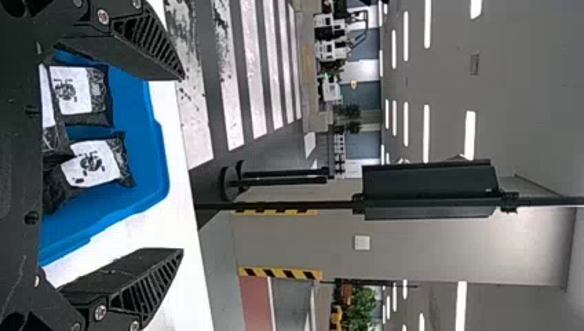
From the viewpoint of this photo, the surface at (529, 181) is 8.9 feet away.
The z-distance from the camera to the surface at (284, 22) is 17.0 feet.
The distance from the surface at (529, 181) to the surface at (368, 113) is 30.6 feet.
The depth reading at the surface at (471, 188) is 5.3 feet.
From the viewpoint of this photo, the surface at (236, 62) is 9.7 feet away.
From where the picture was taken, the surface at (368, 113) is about 38.5 feet away.
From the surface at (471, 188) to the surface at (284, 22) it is 14.9 feet.
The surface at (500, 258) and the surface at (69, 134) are 9.3 feet apart.
